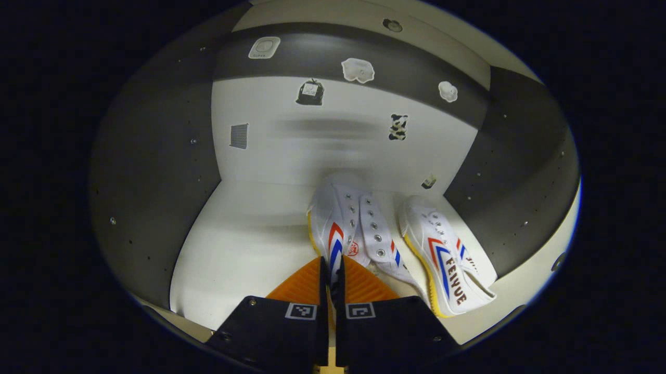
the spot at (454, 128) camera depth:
21.7cm
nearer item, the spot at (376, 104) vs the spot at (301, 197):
the spot at (376, 104)
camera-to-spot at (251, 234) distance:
18.0cm
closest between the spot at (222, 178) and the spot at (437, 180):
the spot at (222, 178)
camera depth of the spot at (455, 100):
18.0cm
